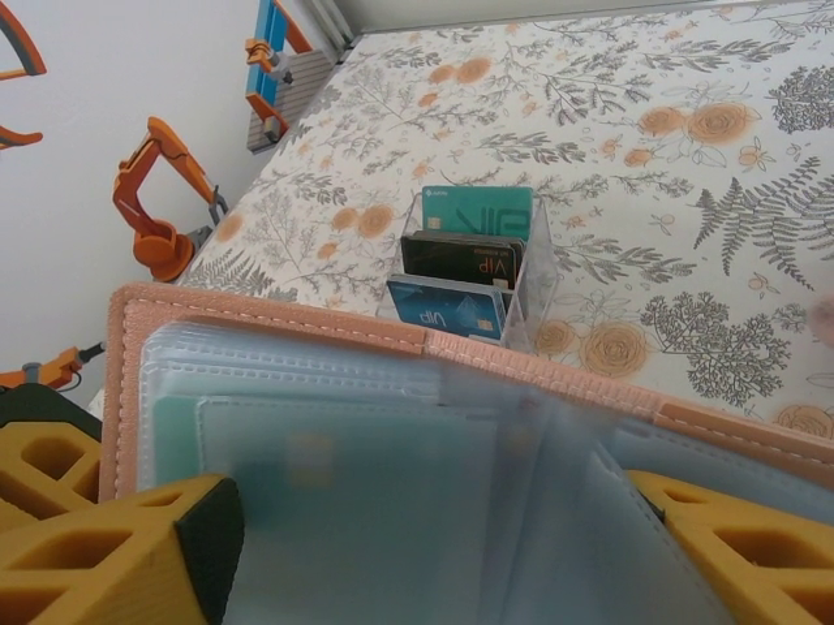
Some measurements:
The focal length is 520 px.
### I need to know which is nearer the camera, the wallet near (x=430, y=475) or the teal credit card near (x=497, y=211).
wallet

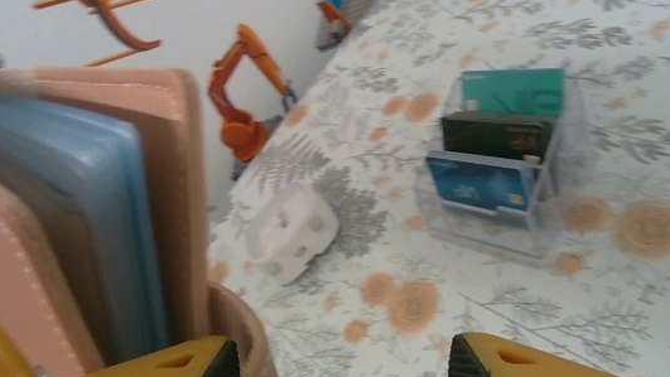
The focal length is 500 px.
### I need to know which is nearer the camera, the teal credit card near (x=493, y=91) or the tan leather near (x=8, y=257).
tan leather

